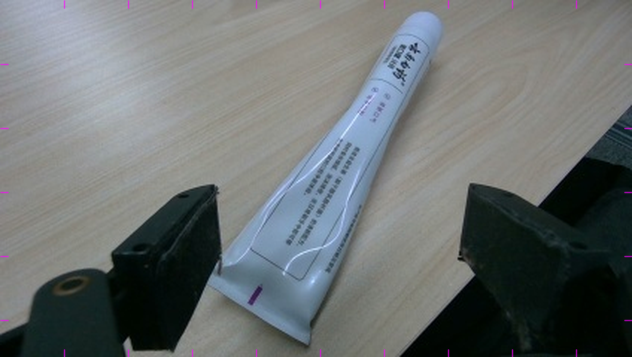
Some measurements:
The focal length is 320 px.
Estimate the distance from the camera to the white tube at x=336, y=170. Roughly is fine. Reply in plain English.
That's 0.14 m.
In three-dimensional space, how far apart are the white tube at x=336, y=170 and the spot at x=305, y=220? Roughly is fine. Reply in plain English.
My estimate is 0.03 m.
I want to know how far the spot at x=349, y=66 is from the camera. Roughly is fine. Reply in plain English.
The spot at x=349, y=66 sits about 0.22 m away.
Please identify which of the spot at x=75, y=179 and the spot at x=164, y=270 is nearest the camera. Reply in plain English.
The spot at x=164, y=270 is the nearer one.
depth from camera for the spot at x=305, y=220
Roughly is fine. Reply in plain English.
About 0.13 m from the camera.
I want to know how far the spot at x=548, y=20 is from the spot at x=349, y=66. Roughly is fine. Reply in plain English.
~0.17 m
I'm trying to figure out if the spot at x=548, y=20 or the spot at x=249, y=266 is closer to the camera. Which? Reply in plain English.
Going with the spot at x=249, y=266.
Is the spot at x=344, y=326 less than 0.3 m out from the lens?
yes
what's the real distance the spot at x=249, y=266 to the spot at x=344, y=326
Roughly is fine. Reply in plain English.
I'd say 0.04 m.
